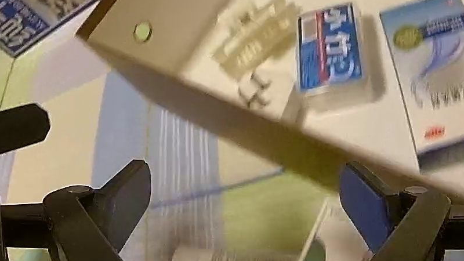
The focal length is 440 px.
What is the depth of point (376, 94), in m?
0.324
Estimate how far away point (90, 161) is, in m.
0.422
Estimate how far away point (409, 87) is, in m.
0.270
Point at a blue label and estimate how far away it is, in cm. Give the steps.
Pixel: (328, 39)
Opposite edges: (298, 51), (358, 43)
Size in the image = sqrt((358 - 298)^2 + (51 - 43)^2) = 61 px
True size: about 4.8 cm
Depth = focal length * true size / size in the image = 440 * 4.8 / 61 = 34.6 cm
